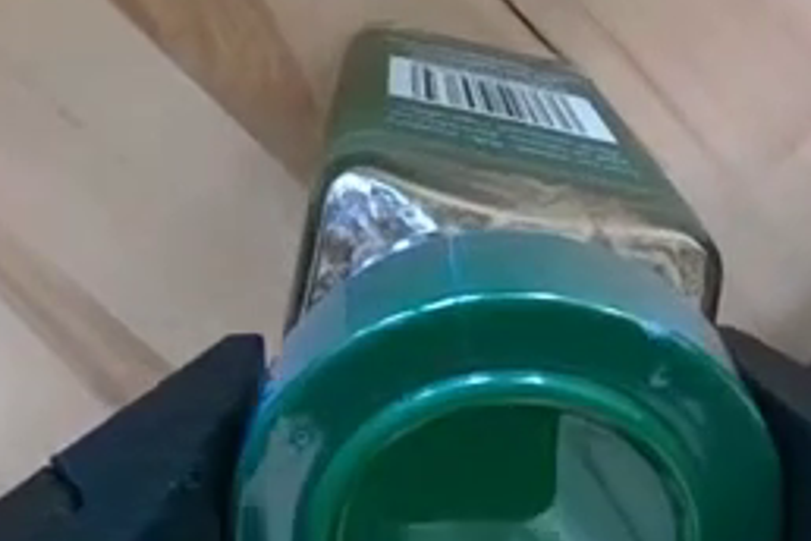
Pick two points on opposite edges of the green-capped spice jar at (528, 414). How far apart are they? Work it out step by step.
Real size: about 4.1 cm
Edge pixels: (285, 351), (778, 480)
Apparent size = sqrt((778 - 285)^2 + (480 - 351)^2) = 510 px
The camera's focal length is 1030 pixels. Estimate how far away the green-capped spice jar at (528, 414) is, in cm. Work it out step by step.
Depth = focal length * real size / apparent size = 1030 * 4.1 / 510 = 8.3 cm
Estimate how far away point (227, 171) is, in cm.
18.6
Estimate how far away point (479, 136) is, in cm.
11.5
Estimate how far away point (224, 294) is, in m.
0.195
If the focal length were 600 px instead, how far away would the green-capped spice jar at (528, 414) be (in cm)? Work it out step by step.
Depth = focal length * real size / apparent size = 600 * 4.1 / 510 = 4.8 cm
